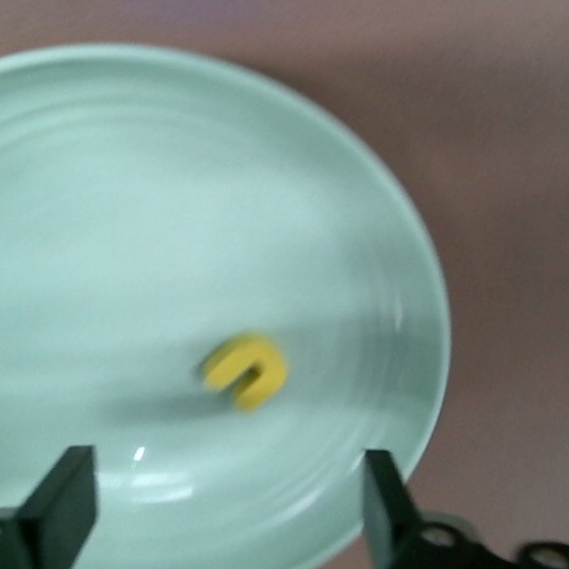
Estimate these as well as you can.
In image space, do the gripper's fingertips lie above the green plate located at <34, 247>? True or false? false
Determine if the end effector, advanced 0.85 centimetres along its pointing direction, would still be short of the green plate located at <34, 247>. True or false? true
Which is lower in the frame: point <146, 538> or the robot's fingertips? point <146, 538>
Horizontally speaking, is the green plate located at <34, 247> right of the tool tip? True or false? false
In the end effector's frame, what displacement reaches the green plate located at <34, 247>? 6.2 centimetres to the left, 6.3 centimetres up, 2.0 centimetres forward
